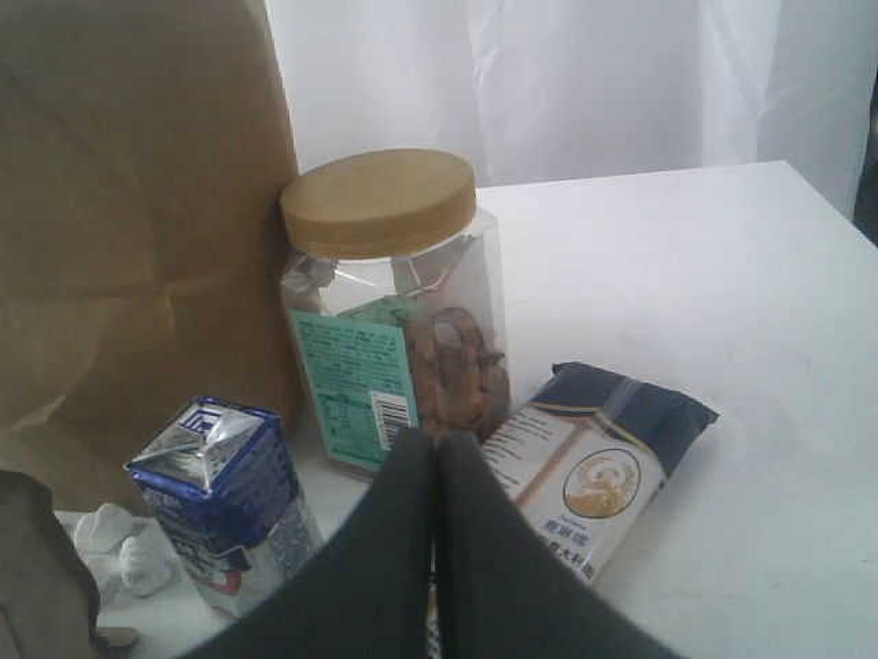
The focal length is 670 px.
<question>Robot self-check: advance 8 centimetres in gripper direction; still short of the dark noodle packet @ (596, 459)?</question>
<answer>yes</answer>
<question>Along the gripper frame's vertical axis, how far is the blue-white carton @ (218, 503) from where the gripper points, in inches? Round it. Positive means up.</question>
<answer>-4</answer>
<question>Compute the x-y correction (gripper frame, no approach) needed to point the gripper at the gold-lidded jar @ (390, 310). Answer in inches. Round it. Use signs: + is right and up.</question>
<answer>(-1, -2)</answer>
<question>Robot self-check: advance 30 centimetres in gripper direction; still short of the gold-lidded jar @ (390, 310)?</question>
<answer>no</answer>
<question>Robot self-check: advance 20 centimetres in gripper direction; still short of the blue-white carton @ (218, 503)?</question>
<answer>no</answer>
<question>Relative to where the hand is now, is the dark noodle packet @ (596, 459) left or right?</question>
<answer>right</answer>
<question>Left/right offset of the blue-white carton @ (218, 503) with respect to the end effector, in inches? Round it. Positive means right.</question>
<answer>-3</answer>
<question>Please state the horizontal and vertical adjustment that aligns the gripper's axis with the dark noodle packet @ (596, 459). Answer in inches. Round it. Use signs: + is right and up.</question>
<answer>(3, -5)</answer>
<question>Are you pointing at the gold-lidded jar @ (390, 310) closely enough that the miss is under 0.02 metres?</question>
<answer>no</answer>
